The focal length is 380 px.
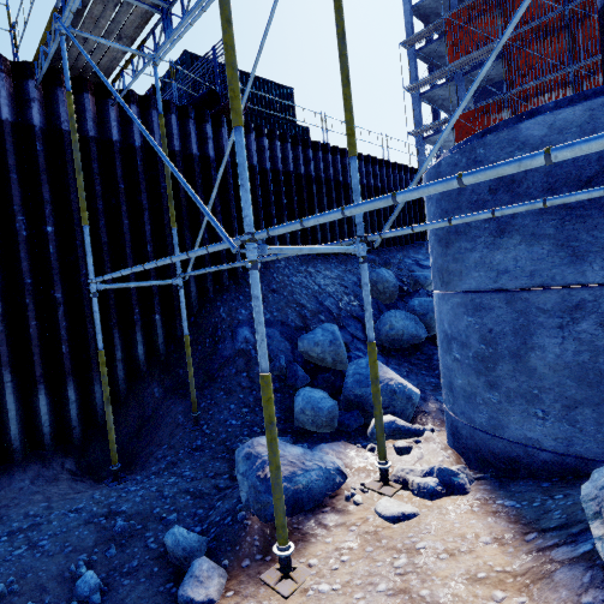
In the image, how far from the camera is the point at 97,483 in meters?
6.67

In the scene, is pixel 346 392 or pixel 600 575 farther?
pixel 346 392

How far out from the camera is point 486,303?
401 centimetres

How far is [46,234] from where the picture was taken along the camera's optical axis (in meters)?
7.26

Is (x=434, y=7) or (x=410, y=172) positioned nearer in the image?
(x=410, y=172)

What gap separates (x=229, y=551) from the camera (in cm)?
365

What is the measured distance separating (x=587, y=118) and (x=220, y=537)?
5047mm

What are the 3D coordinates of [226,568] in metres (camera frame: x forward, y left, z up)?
(3.46, 0.70, -2.43)

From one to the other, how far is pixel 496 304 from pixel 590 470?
160 cm

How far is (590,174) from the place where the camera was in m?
3.29

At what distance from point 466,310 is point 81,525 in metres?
5.35

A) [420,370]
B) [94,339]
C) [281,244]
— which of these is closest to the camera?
[94,339]

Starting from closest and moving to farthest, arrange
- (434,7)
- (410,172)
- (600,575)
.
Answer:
(600,575), (410,172), (434,7)

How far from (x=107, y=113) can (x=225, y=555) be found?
28.8 ft

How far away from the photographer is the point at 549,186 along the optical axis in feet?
11.4

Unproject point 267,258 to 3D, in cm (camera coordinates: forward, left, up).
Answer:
(515, 48, 58)

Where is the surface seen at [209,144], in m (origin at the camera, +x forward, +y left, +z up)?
(10.05, 2.48, 4.16)

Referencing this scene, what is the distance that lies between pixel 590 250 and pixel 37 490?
8014 mm

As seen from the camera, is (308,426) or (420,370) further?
(420,370)

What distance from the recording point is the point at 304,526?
12.7 ft

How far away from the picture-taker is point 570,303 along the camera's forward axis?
3.45 metres

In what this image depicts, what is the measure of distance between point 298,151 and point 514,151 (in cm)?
978

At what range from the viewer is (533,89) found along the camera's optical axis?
2864cm
